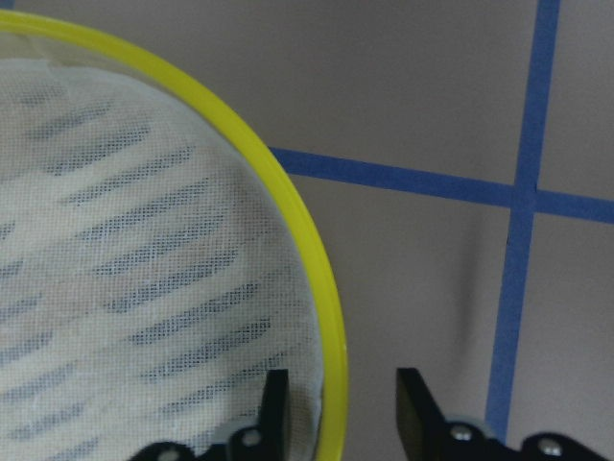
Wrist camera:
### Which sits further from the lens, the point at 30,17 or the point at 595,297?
Probably the point at 595,297.

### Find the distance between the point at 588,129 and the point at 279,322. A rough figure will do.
Roughly 153 mm in a straight line.

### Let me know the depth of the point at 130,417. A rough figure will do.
I'd say 165 mm.

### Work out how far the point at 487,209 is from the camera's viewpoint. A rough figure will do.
Roughly 186 mm from the viewpoint.

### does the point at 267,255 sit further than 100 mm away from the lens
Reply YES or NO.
YES.

